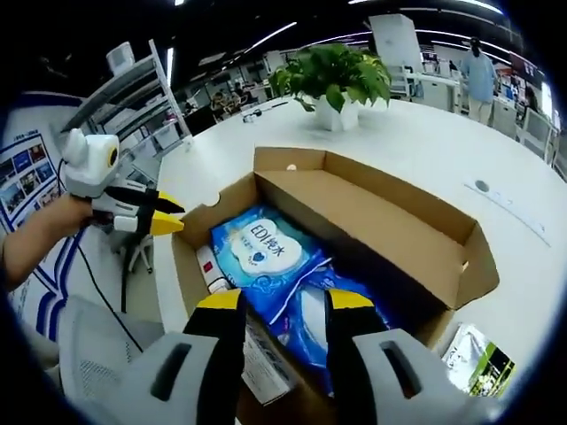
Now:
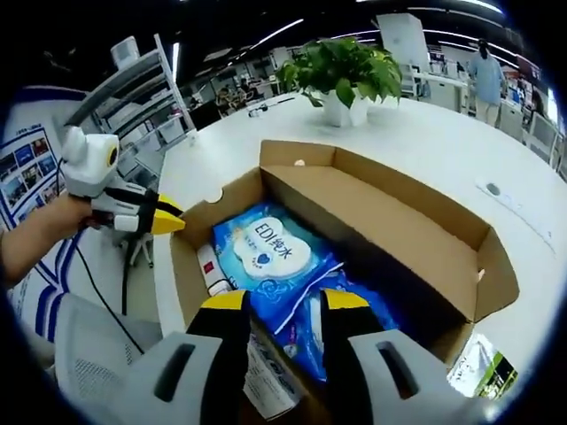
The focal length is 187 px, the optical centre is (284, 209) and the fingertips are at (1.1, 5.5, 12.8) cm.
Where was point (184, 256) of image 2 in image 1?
[184, 257]
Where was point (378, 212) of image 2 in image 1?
[365, 213]
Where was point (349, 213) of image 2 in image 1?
[338, 214]
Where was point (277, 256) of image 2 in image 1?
[271, 254]
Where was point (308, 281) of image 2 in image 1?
[299, 275]
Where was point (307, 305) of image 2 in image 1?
[299, 297]
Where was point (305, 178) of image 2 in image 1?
[297, 182]
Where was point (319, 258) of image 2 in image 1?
[309, 255]
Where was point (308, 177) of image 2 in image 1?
[300, 181]
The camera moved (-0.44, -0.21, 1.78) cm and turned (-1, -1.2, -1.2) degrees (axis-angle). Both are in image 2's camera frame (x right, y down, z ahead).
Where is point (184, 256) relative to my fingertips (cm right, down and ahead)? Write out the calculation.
In image 1: (184, 257)
Lens distortion: too large to triangulate
Depth ~ 20.4 cm
Right of the camera ~ -12.4 cm
Down from the camera ~ 5.9 cm
Offset = (right, down, depth) - fingertips = (-12.4, 5.9, 20.4) - (1.1, 5.5, 12.8) = (-13.5, 0.4, 7.6) cm
Would closing now pinch that exact spot? no
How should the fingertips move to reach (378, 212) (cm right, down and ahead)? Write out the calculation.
In image 1: (365, 213)
Lens distortion: small
Without the rotation = (365, 213) rotated by (1, 1.2, 1.2) degrees = (370, 212)
Parallax in x = 370 - 378 = -8 px, too small to triangulate
Depth ~ 17.9 cm
Right of the camera ~ 9.9 cm
Down from the camera ~ 0.4 cm
Offset = (right, down, depth) - fingertips = (9.9, 0.4, 17.9) - (1.1, 5.5, 12.8) = (8.8, -5.1, 5.1) cm
Would closing now pinch that exact spot? no
